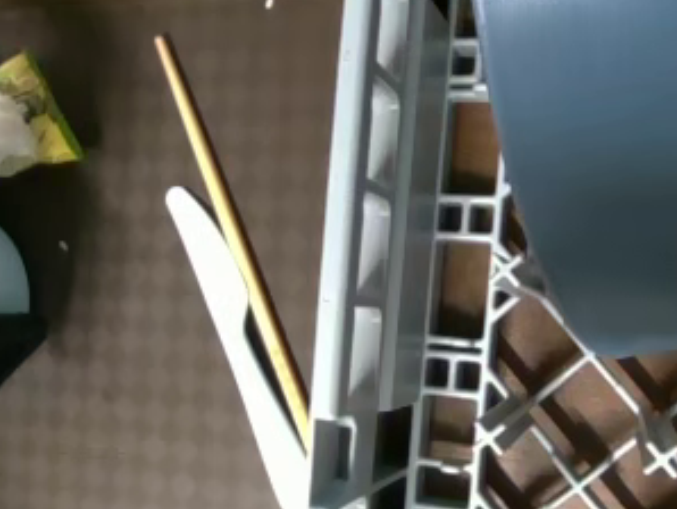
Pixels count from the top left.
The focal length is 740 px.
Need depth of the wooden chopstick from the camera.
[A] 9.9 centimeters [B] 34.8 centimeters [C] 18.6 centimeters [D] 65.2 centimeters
[B]
